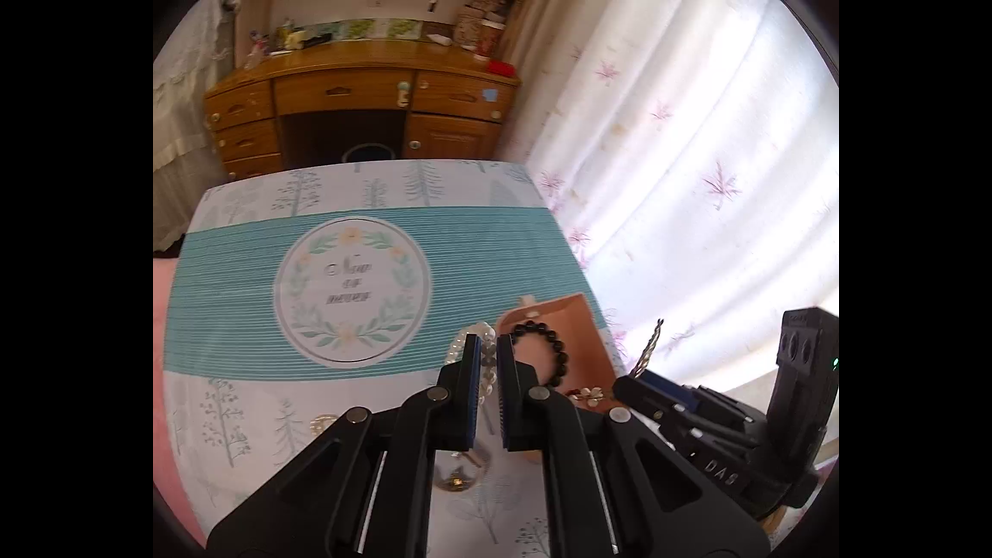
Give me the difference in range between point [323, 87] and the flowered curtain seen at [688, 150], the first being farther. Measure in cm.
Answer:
29
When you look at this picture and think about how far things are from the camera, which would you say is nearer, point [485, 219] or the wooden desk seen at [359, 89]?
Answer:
point [485, 219]
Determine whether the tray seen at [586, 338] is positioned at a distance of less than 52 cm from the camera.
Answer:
Yep.
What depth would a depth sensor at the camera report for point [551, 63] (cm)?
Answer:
56
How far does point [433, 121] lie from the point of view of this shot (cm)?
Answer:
79
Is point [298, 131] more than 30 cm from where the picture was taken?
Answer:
Yep.
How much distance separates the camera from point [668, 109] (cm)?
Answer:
34
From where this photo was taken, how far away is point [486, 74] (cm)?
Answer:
67
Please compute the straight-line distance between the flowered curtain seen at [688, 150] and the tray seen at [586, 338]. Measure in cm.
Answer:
30
